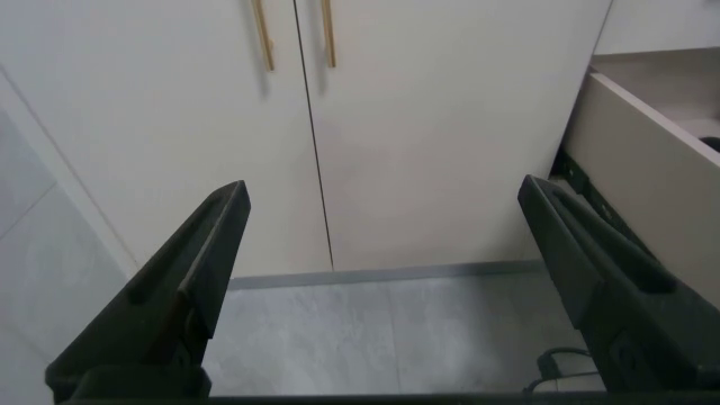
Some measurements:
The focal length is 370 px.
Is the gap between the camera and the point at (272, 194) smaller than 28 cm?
No
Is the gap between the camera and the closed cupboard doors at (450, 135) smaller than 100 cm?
Yes
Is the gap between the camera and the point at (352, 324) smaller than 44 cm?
No
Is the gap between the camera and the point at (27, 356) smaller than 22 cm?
No
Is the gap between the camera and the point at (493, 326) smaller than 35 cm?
No
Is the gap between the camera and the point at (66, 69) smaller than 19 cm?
No
